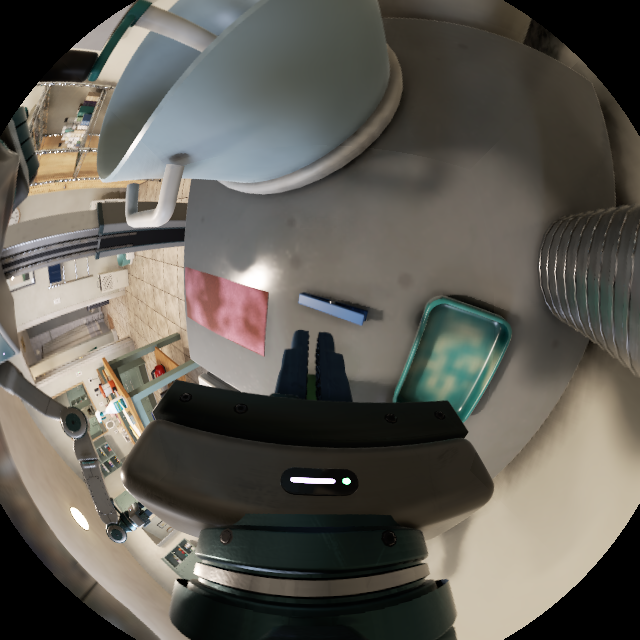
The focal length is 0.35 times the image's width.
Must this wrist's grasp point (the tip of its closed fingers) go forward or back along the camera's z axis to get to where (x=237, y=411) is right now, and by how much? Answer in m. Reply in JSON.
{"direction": "back", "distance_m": 0.099}

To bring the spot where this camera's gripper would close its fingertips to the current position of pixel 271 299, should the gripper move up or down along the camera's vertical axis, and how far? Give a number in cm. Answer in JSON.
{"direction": "up", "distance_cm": 4.1}

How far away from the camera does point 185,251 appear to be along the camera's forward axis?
30.5cm

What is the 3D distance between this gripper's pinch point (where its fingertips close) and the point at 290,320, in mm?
96

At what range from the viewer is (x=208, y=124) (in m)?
0.069

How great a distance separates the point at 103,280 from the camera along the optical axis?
1.951 metres

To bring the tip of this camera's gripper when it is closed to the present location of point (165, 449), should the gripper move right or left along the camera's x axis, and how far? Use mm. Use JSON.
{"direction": "left", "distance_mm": 36}

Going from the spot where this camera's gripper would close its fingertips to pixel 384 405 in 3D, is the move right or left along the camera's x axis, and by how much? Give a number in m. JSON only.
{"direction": "right", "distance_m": 0.029}

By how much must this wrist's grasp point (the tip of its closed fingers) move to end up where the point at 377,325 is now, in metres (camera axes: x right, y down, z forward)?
(0.062, -0.012, 0.049)

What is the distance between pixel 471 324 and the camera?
16.8 centimetres

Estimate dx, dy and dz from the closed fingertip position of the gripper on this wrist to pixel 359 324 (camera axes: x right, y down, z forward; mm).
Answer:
(42, -13, 39)

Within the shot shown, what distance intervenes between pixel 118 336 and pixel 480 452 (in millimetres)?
5611

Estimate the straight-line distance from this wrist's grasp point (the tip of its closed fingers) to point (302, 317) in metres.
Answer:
0.086

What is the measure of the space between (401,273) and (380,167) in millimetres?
102

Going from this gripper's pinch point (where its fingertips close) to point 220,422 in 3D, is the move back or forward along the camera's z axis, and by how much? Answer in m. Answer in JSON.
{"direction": "back", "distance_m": 0.105}

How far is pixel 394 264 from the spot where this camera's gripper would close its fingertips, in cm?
10.2

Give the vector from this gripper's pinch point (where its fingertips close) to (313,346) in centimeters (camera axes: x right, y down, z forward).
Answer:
(-0.2, 1.3, 8.7)

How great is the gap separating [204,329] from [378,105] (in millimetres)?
377

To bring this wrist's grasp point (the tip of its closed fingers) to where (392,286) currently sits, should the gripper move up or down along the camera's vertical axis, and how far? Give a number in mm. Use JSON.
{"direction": "up", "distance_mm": 48}

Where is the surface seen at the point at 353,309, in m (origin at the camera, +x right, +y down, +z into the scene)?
(0.032, -0.010, 0.213)
